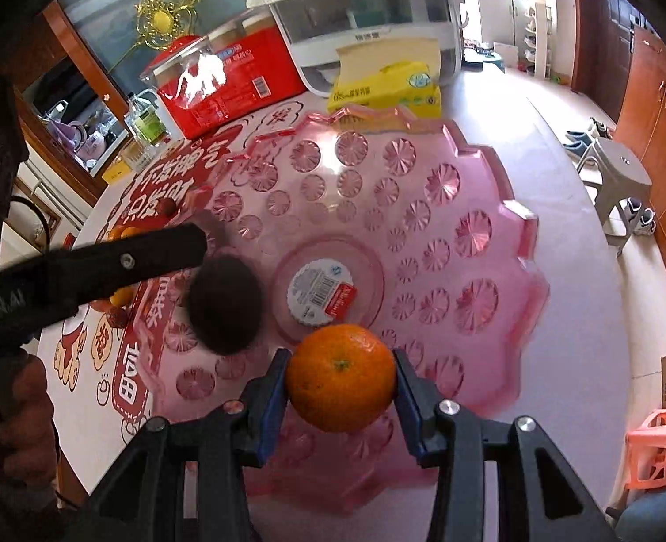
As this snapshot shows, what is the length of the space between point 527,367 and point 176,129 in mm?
791

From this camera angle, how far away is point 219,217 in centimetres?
22.6

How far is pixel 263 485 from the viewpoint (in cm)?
9.2

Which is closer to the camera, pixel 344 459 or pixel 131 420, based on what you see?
pixel 344 459

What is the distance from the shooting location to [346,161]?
21.7 cm

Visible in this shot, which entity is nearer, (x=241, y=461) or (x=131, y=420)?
(x=241, y=461)

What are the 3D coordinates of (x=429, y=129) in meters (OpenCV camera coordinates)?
(0.069, -0.104, 0.168)

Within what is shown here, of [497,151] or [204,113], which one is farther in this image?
[204,113]

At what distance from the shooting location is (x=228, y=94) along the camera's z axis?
40.5cm

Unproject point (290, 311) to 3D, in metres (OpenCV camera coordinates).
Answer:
(-0.033, 0.031, 0.207)

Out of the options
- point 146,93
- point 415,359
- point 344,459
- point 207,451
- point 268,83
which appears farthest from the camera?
point 146,93

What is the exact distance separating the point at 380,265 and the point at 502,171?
4.43 inches

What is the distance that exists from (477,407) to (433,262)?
0.339 feet

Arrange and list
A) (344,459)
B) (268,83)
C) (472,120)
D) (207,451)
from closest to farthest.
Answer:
(207,451), (344,459), (472,120), (268,83)

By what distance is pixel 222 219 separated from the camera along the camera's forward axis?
0.227 m

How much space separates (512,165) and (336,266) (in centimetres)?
21.1

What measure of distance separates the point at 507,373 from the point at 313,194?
0.661 ft

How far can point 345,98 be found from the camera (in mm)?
271

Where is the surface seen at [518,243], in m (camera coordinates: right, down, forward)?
(0.096, -0.016, 0.116)

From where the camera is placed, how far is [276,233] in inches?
9.36

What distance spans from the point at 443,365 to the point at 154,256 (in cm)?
13.7

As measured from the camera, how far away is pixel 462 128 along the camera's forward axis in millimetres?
264

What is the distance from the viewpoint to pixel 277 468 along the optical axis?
0.102 meters
